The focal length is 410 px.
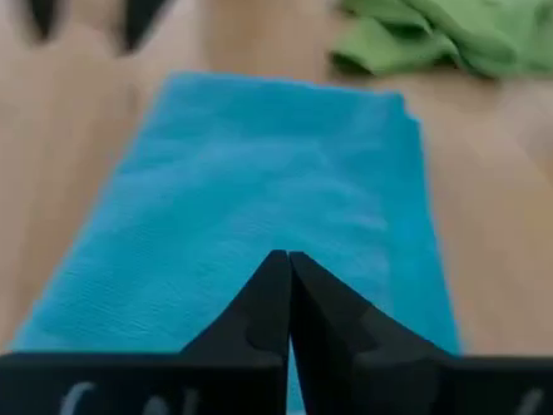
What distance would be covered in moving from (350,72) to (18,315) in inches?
9.92

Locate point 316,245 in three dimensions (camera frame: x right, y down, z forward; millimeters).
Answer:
(18, 17, 183)

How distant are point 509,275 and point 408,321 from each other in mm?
65

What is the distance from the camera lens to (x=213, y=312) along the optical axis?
0.16m

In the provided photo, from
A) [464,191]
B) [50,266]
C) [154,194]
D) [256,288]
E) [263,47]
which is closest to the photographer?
[256,288]

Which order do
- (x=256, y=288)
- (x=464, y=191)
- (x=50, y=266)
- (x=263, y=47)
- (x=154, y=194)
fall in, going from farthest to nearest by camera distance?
(x=263, y=47), (x=464, y=191), (x=154, y=194), (x=50, y=266), (x=256, y=288)

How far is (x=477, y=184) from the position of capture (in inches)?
9.30

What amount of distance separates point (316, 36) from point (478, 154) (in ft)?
0.51

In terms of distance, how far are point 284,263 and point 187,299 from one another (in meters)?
0.08

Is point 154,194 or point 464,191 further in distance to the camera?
point 464,191

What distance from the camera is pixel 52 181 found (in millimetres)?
188

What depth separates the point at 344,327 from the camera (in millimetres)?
66

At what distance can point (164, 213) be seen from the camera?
0.18m

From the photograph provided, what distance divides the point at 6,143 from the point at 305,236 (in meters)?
0.16

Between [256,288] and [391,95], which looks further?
[391,95]

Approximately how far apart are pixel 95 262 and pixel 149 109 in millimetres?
106

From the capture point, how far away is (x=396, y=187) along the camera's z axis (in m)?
0.21

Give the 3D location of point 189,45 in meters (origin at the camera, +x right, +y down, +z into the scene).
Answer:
(-0.062, -0.117, 0.288)

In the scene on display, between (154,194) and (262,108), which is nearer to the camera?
(154,194)

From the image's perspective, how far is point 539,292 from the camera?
193 millimetres

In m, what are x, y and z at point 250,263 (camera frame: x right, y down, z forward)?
(-0.011, 0.024, 0.173)

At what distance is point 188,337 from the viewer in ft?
0.48

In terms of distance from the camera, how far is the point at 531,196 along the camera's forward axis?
0.24m
